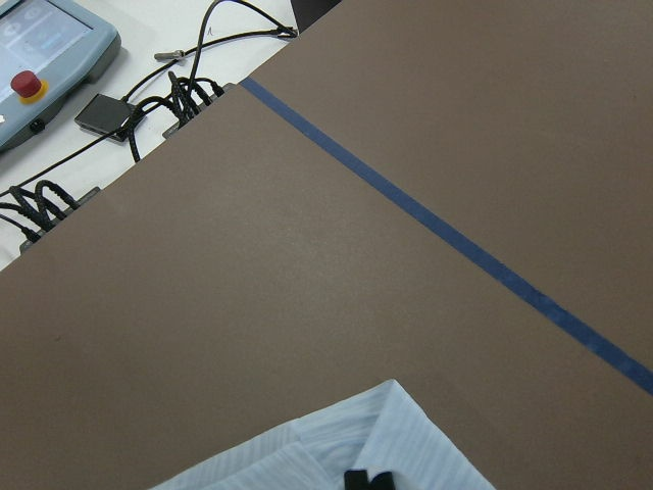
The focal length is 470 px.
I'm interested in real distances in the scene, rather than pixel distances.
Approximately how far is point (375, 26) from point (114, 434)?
0.346m

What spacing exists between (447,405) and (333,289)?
0.089 m

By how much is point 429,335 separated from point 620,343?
0.094 metres

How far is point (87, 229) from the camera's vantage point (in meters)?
0.336

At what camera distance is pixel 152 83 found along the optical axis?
1.832ft

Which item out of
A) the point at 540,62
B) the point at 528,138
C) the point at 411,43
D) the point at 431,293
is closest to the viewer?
the point at 431,293

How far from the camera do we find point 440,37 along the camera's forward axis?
0.364 metres

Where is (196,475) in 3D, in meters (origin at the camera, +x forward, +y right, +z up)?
(0.242, -0.067, -0.119)

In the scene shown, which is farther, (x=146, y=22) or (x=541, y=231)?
(x=146, y=22)

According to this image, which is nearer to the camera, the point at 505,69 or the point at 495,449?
the point at 495,449

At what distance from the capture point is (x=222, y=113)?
0.367 metres

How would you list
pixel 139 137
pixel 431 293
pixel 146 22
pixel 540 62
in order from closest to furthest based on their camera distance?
1. pixel 431 293
2. pixel 540 62
3. pixel 139 137
4. pixel 146 22

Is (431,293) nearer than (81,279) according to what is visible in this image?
Yes

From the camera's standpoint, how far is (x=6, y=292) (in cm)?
32.3

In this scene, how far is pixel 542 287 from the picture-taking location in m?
0.257

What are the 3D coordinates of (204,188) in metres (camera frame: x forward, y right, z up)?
(0.335, -0.087, 0.039)

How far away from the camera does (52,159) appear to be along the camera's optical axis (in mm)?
526

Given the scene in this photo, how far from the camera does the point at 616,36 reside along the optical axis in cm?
33.3

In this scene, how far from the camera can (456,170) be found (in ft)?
0.994

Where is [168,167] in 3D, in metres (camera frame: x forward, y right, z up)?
(0.350, -0.118, 0.056)

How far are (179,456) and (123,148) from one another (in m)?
0.373

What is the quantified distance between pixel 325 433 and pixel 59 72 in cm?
52.2

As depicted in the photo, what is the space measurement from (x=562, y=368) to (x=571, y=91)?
0.189m
